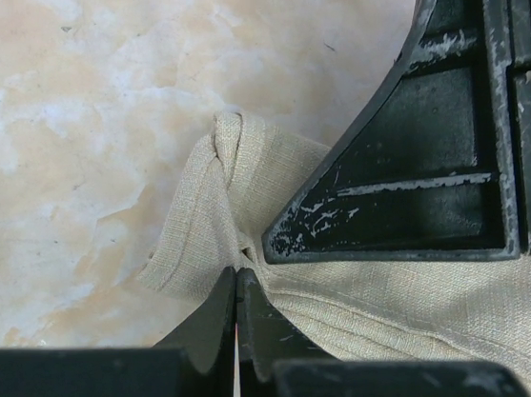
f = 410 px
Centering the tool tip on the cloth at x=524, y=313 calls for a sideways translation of 11.8 centimeters to the right.
